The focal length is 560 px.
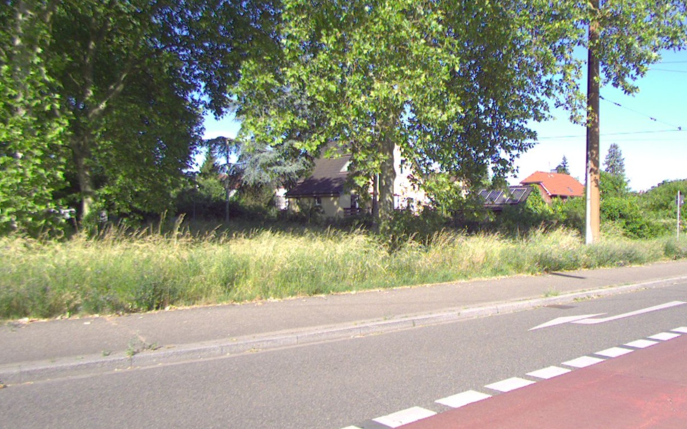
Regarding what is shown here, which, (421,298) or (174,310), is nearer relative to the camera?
(174,310)

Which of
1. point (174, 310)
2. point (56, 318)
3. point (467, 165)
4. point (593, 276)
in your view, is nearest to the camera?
point (56, 318)

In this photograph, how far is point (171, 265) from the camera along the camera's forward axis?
402 inches

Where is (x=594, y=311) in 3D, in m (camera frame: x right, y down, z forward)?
(4.23, 1.58, 9.19)

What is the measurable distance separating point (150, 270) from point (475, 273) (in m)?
7.41

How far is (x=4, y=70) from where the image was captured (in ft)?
41.0

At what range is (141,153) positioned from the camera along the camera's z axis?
20507 millimetres

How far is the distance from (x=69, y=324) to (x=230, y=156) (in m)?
50.2

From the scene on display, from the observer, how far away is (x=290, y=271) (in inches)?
402

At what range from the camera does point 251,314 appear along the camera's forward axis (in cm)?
823

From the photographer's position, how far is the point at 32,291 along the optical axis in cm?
780

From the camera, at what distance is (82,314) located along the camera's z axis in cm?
806

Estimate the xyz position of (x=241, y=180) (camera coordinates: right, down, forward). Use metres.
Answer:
(-9.44, -3.03, 53.32)

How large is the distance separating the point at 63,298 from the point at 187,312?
5.61 feet

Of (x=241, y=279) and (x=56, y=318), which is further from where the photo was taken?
(x=241, y=279)

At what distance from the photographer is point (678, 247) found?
19344 mm

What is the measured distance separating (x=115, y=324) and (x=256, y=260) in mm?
4109

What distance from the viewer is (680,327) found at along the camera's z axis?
7.74 m

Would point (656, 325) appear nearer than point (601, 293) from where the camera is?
Yes

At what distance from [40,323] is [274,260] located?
4.10 m

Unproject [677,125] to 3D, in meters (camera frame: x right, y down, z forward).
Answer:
(14.26, -3.67, 23.18)

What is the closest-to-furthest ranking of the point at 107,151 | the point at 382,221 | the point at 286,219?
the point at 382,221 → the point at 107,151 → the point at 286,219

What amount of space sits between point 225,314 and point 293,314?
981 mm
